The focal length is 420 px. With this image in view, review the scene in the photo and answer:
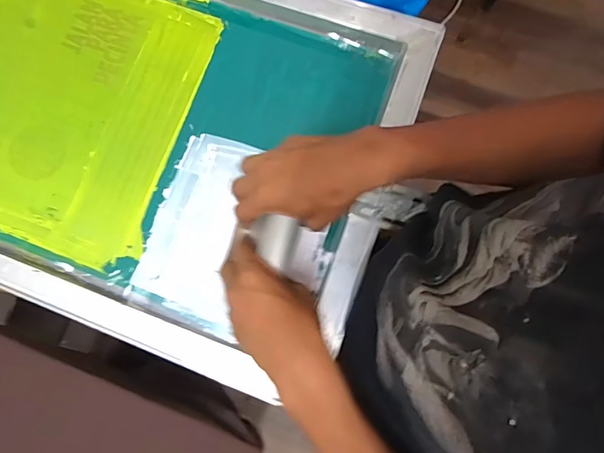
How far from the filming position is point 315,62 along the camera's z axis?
1.734ft

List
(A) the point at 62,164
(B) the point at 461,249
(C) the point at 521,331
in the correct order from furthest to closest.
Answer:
(A) the point at 62,164
(B) the point at 461,249
(C) the point at 521,331

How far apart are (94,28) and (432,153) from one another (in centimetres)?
45.7

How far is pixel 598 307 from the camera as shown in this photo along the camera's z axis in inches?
8.58

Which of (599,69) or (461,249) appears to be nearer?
(461,249)

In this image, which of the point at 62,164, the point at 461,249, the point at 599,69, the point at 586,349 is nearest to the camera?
the point at 586,349

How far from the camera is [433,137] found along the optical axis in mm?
344

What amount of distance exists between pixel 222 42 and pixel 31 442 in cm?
55.2

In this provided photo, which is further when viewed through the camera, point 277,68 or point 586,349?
point 277,68

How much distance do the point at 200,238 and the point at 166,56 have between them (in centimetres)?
24.1

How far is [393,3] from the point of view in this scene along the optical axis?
57.4 cm

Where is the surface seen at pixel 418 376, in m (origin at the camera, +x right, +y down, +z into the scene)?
(0.072, 0.097, 0.289)

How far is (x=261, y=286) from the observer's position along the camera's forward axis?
1.114 ft

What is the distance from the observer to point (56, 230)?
1.537ft

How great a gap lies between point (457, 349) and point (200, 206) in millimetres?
327

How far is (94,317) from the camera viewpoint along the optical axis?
0.432m

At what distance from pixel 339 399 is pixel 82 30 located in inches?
20.89

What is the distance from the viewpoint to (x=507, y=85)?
1.551 metres

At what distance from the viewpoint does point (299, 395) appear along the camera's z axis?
31.2cm

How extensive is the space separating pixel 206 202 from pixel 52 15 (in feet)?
1.090

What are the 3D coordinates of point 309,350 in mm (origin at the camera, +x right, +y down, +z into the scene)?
(3, 92, 320)

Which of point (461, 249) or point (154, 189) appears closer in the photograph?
point (461, 249)

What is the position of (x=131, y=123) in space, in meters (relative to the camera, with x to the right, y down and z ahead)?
(-0.216, -0.129, 0.499)
